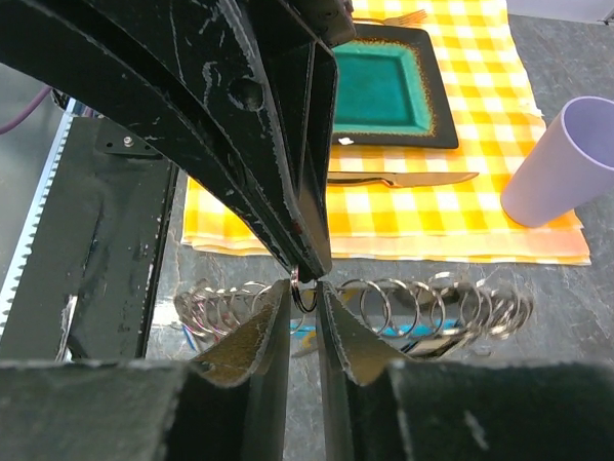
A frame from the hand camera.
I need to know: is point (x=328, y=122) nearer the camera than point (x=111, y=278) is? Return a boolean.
true
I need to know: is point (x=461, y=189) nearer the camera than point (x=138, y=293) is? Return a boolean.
false
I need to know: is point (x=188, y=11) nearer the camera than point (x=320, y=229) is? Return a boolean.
true
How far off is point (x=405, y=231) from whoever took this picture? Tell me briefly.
Roughly 428 millimeters from the viewpoint.
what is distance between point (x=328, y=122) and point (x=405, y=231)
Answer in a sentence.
It comes to 300 millimeters.
